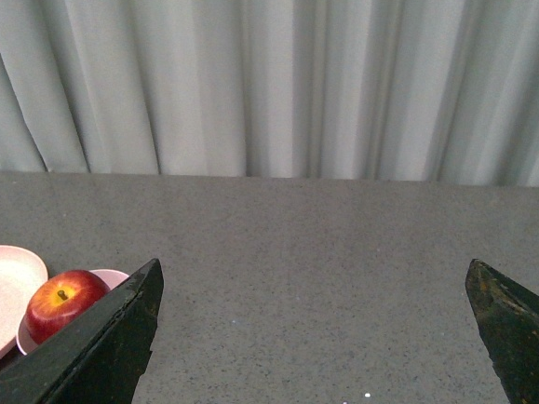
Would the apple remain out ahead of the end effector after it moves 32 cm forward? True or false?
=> false
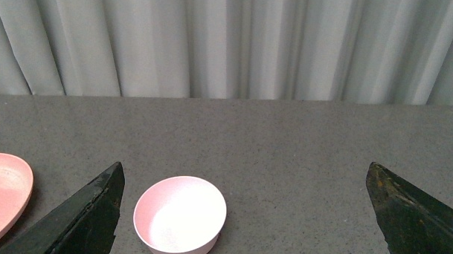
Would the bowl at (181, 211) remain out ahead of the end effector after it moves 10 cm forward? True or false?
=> true
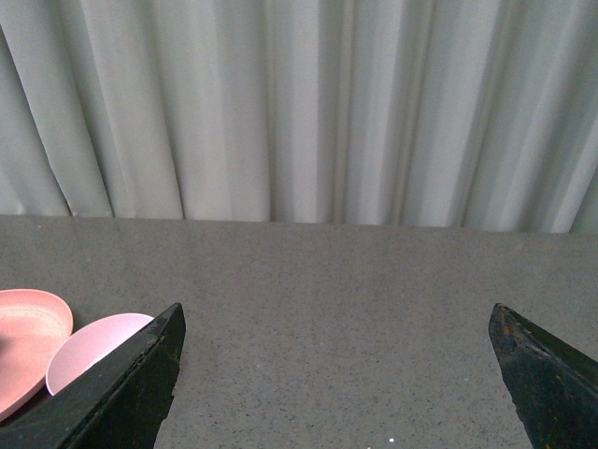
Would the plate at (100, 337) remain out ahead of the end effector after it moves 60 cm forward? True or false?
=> false
